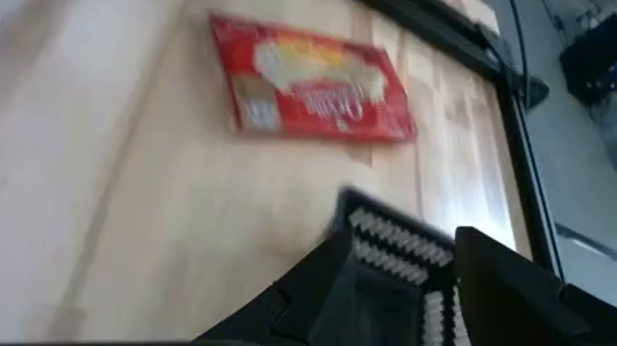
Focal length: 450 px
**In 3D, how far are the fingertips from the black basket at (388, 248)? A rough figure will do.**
About 169mm.

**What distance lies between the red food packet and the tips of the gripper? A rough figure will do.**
About 235mm.

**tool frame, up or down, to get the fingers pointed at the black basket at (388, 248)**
Down.

